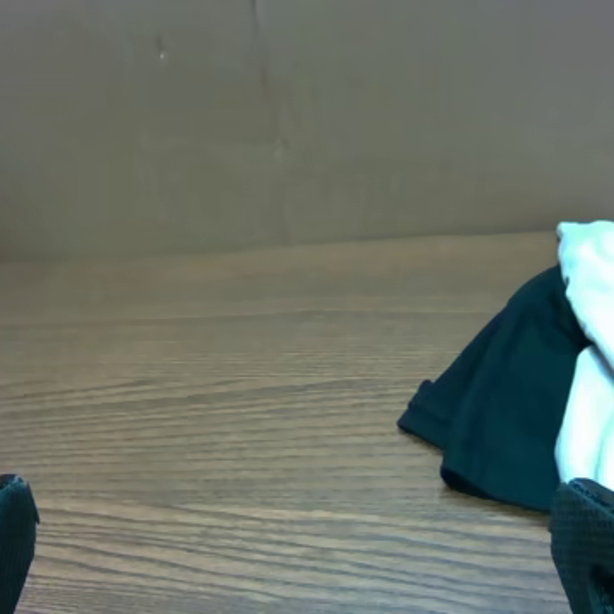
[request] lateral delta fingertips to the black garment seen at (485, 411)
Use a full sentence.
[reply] Taken left-right from the claw, the black garment seen at (485, 411) is located 4.6 in to the right.
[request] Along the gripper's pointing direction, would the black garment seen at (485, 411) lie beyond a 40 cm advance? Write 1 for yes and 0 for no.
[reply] 0
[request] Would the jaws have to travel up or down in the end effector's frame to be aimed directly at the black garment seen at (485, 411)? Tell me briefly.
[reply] It's down in the gripper's frame.
